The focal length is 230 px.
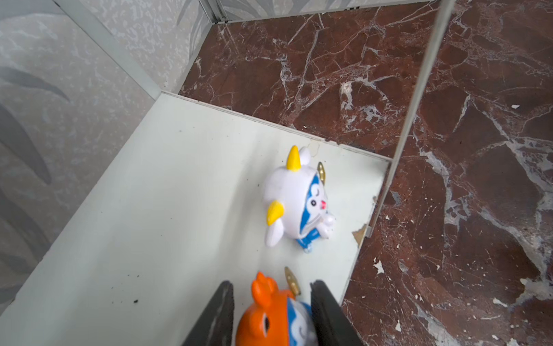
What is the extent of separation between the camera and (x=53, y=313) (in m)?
0.149

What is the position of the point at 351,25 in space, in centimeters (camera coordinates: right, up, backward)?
(13.4, 24.4, -39.9)

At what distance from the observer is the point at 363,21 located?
0.395 metres

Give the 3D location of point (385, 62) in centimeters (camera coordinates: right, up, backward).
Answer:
(16.8, 15.9, -35.1)

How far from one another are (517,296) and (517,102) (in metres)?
0.205

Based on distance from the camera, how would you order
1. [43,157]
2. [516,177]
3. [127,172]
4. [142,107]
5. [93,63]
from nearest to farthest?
[127,172], [516,177], [43,157], [93,63], [142,107]

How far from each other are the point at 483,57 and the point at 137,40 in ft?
1.825

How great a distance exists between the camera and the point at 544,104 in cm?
26.8

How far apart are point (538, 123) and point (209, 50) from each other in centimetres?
53.0

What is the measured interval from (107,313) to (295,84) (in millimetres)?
353

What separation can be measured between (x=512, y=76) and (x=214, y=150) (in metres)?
0.378

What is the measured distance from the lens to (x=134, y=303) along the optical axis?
13.7 cm

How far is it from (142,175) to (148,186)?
1.3cm

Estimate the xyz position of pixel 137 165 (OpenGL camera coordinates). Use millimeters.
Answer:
(-110, 6, -180)

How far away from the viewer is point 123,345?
0.424 ft

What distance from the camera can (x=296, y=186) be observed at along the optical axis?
0.296ft

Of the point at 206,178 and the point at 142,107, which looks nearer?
the point at 206,178

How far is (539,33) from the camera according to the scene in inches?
11.84

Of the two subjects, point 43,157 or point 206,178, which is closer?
point 206,178

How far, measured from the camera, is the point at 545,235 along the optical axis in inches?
8.91

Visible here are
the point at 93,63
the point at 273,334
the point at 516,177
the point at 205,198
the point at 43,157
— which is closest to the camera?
the point at 273,334

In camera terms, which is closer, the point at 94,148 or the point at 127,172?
the point at 127,172

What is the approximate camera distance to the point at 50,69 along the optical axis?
0.309 meters
